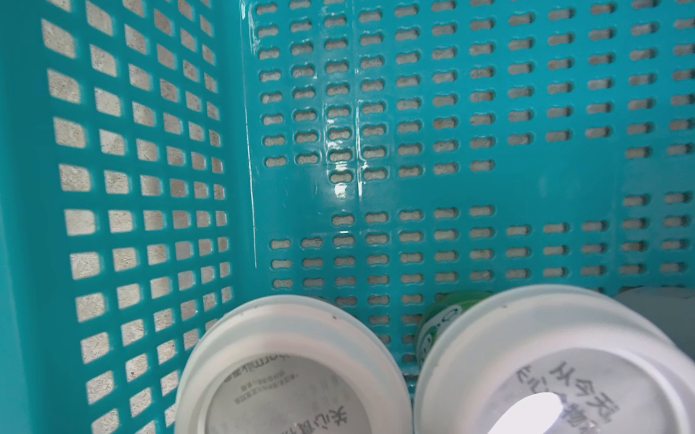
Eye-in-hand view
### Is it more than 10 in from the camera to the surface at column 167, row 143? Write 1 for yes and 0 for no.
0

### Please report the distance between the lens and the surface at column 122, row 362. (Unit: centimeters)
About 9.1 cm.

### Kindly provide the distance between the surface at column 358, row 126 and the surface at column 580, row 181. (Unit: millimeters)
95 mm or so.

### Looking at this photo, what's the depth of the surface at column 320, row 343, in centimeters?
Maybe 9.3 cm.

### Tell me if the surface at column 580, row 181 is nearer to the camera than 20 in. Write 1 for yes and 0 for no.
1

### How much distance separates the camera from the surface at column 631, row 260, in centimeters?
Around 17.0 cm.

